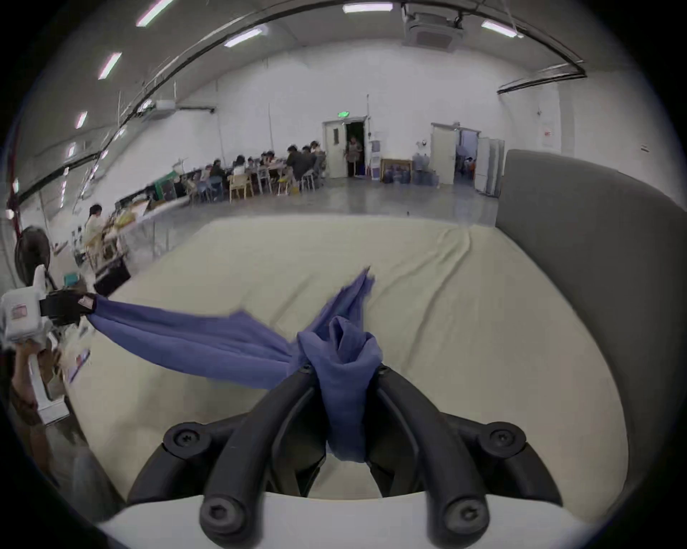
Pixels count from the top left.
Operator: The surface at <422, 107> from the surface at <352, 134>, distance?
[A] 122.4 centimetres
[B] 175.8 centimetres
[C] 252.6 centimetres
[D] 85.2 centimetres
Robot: C
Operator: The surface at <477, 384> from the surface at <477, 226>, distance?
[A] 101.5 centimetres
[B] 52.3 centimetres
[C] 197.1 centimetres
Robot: A
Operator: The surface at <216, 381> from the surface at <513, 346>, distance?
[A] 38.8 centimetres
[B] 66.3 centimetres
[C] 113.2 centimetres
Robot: B
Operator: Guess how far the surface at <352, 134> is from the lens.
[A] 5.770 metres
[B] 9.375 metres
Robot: A
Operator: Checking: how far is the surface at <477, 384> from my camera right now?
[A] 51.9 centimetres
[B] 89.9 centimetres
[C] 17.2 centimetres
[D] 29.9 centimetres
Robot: D
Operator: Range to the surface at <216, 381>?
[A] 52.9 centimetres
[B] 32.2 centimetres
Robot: B
